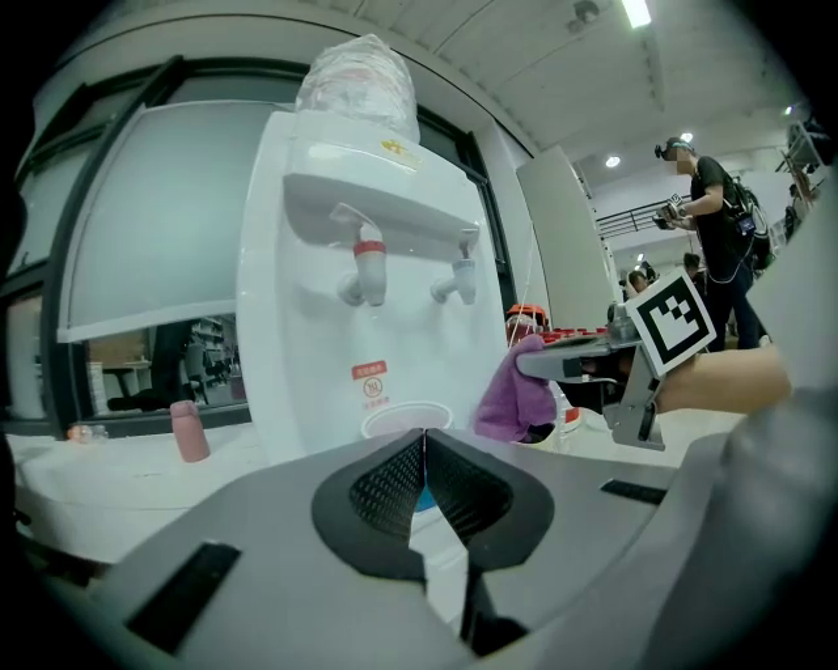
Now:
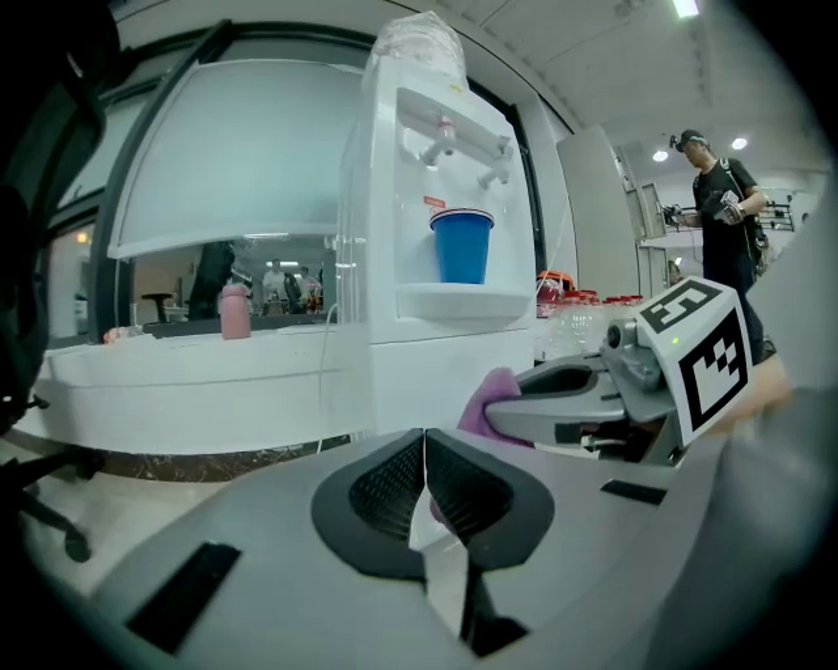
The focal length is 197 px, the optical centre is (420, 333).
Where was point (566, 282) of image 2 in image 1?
[539, 315]
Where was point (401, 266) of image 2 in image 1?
hidden
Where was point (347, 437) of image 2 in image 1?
hidden
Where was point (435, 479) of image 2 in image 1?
on the gripper
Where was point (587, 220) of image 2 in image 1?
[553, 248]
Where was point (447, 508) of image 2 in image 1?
on the gripper
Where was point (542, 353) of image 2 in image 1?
hidden
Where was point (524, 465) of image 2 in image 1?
on the gripper
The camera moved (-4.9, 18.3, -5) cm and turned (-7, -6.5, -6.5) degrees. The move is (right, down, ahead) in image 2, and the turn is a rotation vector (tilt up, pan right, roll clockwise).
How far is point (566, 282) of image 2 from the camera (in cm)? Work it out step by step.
In image 1: (539, 315)
Lens distortion: too large to triangulate
Estimated depth: about 113.8 cm
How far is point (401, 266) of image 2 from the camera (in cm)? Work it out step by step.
In image 1: hidden, so can't triangulate
Estimated depth: about 21.7 cm
